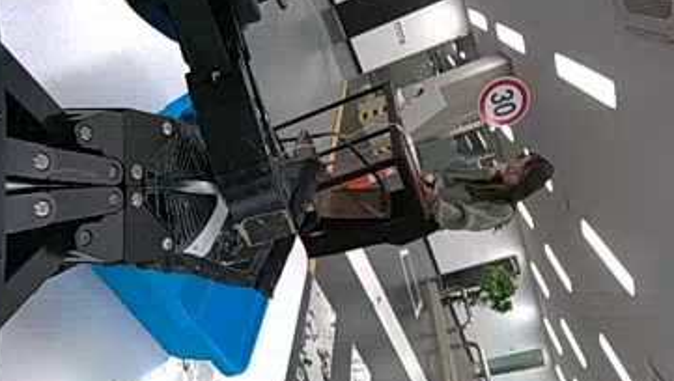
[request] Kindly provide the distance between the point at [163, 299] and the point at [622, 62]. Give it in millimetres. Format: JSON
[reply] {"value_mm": 3838}
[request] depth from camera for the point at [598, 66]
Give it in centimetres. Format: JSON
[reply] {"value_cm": 345.4}
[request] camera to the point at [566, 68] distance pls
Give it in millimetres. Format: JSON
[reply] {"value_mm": 4013}
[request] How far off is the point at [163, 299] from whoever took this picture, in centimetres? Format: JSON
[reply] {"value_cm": 34.4}
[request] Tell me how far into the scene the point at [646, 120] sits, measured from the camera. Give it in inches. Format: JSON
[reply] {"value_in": 120.9}
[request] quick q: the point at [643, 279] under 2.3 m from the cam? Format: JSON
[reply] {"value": false}
